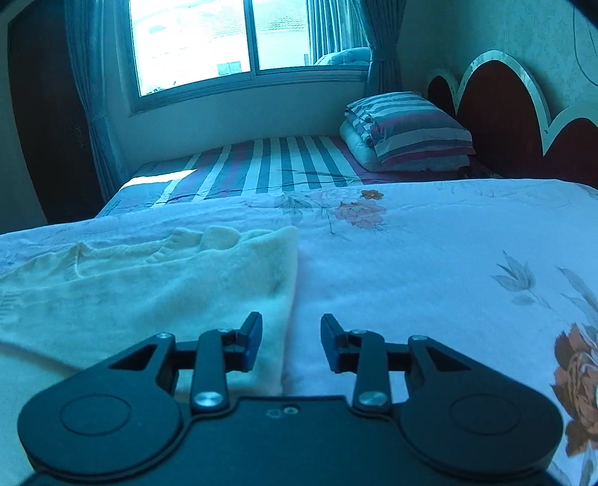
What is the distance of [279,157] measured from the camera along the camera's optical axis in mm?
1416

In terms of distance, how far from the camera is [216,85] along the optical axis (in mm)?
1522

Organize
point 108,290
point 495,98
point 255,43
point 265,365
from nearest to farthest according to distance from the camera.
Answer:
point 265,365 < point 108,290 < point 495,98 < point 255,43

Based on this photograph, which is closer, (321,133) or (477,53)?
(477,53)

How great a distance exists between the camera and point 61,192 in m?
1.701

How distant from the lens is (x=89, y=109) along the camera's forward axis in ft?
4.228

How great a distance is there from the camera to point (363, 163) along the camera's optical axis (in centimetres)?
120.5

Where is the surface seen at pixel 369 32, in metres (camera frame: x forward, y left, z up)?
(1.270, -0.474, 1.382)

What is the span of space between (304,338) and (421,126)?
1170 mm

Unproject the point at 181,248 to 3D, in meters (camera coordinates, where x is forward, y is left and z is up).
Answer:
(0.282, 0.120, 0.007)

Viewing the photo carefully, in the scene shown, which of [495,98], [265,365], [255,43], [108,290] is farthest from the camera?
[255,43]

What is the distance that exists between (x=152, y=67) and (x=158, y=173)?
2.763 feet

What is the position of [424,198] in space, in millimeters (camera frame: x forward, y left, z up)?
(331, -170, 74)

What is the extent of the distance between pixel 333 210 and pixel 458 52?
5.529 ft

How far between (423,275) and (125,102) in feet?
6.747

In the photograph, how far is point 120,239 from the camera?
31.4cm

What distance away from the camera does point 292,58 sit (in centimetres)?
239.7

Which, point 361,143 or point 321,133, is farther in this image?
point 321,133

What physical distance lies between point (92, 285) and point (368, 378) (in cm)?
29.3

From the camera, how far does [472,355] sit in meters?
0.155

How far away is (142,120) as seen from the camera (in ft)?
5.064

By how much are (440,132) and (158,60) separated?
182.6cm

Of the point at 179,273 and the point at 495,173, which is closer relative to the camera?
the point at 179,273
